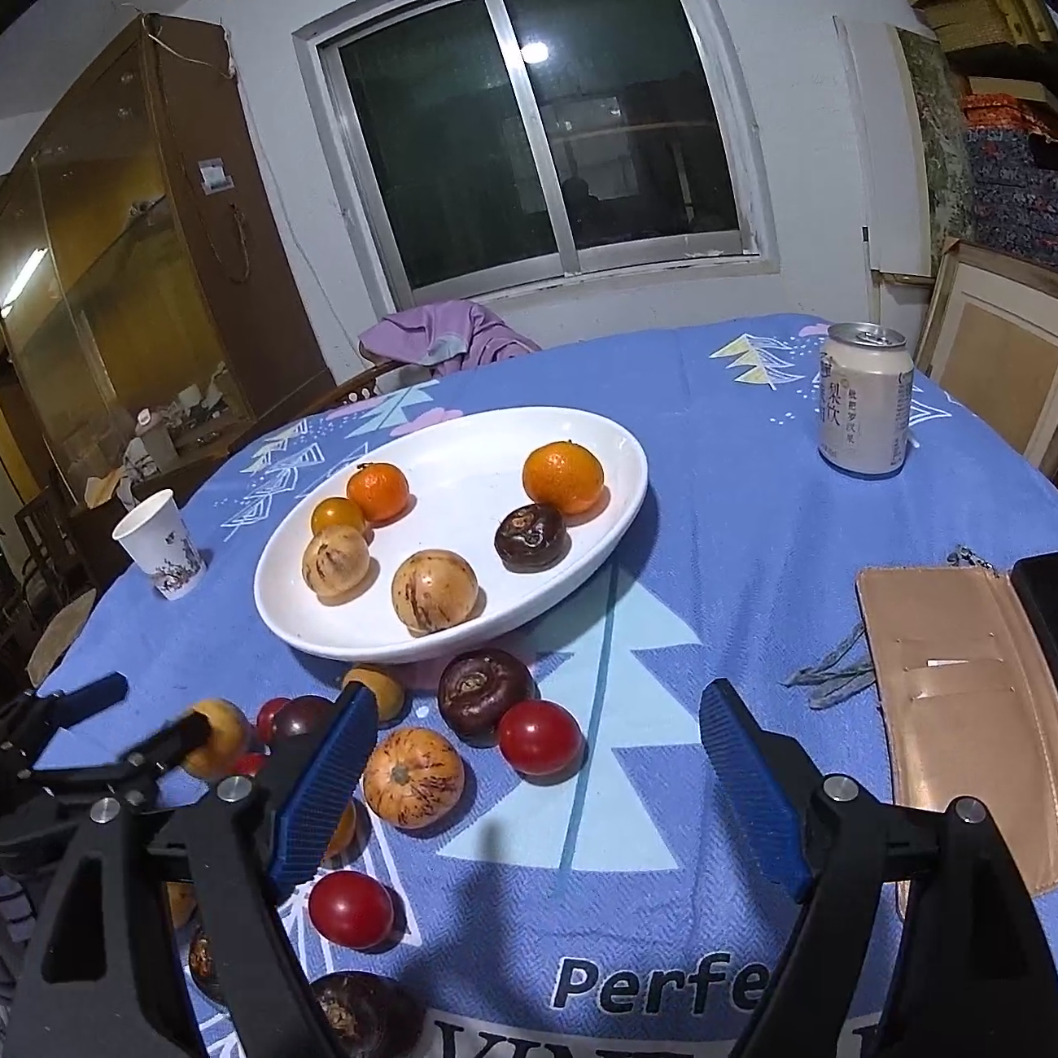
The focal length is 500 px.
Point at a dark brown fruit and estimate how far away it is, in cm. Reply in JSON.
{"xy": [481, 684], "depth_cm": 20.3}
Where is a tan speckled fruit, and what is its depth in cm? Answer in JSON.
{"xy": [436, 589], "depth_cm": 23.0}
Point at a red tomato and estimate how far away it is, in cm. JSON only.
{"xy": [350, 909], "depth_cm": 12.9}
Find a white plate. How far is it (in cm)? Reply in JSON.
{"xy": [463, 465], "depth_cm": 39.0}
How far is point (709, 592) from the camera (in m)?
0.239
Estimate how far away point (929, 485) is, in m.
0.248
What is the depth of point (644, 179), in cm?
111.2
